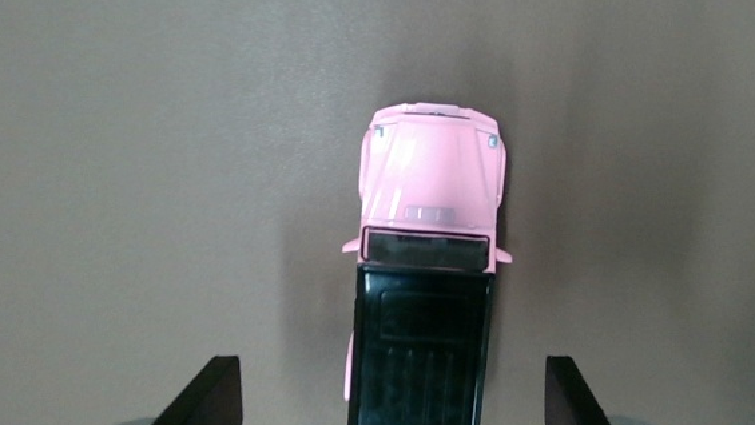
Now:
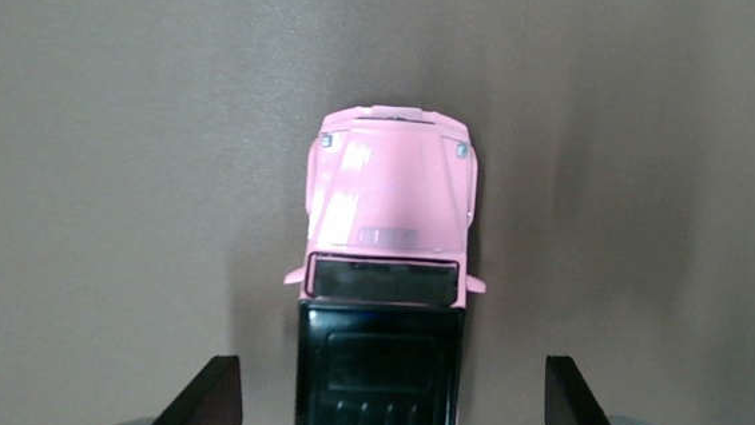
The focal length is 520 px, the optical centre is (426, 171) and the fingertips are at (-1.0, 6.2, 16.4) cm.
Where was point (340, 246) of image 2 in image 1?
[388, 221]
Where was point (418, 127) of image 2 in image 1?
[456, 122]
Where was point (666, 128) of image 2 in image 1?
[674, 124]
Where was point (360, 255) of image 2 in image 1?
[405, 229]
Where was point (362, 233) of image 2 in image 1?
[407, 210]
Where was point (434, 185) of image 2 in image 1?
[469, 171]
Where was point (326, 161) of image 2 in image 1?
[378, 149]
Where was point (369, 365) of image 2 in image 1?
[414, 319]
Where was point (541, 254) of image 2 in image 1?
[561, 233]
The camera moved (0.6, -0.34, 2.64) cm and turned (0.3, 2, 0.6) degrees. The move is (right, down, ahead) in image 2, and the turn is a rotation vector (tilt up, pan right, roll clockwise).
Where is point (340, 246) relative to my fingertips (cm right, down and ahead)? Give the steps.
In image 1: (388, 221)
Lens distortion: small
Corrected for the turn = (388, 221) rotated by (-0.3, -2, -0.6) degrees = (370, 224)
Disparity in x = 370 - 340 = 30 px
Pixels from centre = 370 - 426 = -56 px
Depth = (focal length * move right - pixels from centre * move ahead) / disparity = (520 * 0.6 - (-56) * 2.64) / 30 = (312 - (-147.84)) / 30 = 459.84 / 30 = 15.3 cm
Right of the camera = (x - centre x) * depth / focal length = (340 - 426) * 15.3 / 520 = -2.5 cm
Down from the camera = (y - centre y) * depth / focal length = (246 - 171) * 15.3 / 520 = 2.2 cm
Offset = (right, down, depth) - fingertips = (-2.5, 2.2, 15.3) - (-1.0, 6.2, 16.4) = (-1.5, -4.0, -1.1) cm
Between the fingers? no
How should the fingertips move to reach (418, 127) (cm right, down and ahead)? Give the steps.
In image 1: (456, 122)
Lens distortion: small
Corrected for the turn = (456, 122) rotated by (-0.3, -2, -0.6) degrees = (437, 125)
Disparity in x = 437 - 418 = 19 px
Pixels from centre = 437 - 426 = 11 px
Depth = (focal length * move right - pixels from centre * move ahead) / disparity = (520 * 0.6 - 11 * 2.64) / 19 = (312 - 29.04) / 19 = 282.96 / 19 = 14.9 cm
Right of the camera = (x - centre x) * depth / focal length = (418 - 426) * 14.9 / 520 = -0.2 cm
Down from the camera = (y - centre y) * depth / focal length = (127 - 171) * 14.9 / 520 = -1.3 cm
Offset = (right, down, depth) - fingertips = (-0.2, -1.3, 14.9) - (-1.0, 6.2, 16.4) = (0.8, -7.5, -1.5) cm
Between the fingers? no
